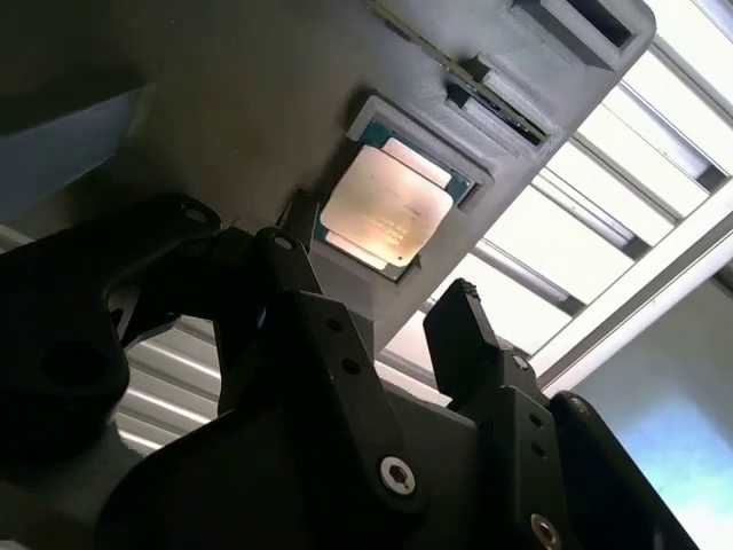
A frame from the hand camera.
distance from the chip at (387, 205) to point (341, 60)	0.054 m
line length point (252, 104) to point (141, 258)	0.102 m
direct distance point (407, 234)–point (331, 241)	0.031 m
